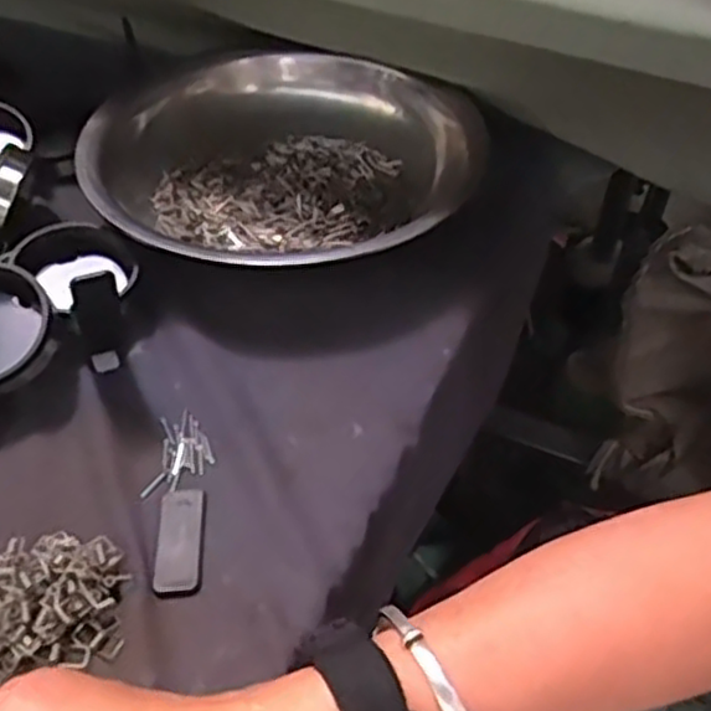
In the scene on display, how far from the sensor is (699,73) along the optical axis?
389 mm

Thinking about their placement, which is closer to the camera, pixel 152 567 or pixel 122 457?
pixel 152 567

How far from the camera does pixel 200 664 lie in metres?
0.367

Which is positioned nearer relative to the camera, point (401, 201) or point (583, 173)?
point (401, 201)

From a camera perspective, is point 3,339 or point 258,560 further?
point 3,339

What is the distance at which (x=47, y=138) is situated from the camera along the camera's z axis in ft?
2.087

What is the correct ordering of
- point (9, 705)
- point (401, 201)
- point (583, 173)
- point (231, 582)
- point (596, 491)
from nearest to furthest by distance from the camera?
1. point (9, 705)
2. point (231, 582)
3. point (401, 201)
4. point (583, 173)
5. point (596, 491)

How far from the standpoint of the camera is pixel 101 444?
0.446 meters

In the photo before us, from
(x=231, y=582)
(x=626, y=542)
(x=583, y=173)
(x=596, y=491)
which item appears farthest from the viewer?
(x=596, y=491)

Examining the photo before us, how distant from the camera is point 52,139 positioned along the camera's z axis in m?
0.636

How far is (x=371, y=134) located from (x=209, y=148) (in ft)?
0.392

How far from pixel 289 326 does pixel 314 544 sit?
0.564 feet

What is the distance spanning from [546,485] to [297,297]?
1.367ft

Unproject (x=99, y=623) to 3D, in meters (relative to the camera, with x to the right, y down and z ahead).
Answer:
(-0.116, 0.122, 0.377)

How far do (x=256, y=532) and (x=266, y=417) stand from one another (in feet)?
0.238

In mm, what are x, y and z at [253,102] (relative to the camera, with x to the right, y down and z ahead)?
(-71, -179, 591)

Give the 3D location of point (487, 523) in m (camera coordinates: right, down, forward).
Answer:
(0.138, 0.176, 0.851)

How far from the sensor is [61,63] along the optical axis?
0.699 metres

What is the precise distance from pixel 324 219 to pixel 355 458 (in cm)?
19.4

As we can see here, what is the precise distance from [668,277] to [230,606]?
0.465m

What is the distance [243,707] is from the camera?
0.274 metres

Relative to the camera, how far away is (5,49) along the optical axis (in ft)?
2.348

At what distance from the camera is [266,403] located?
462 millimetres
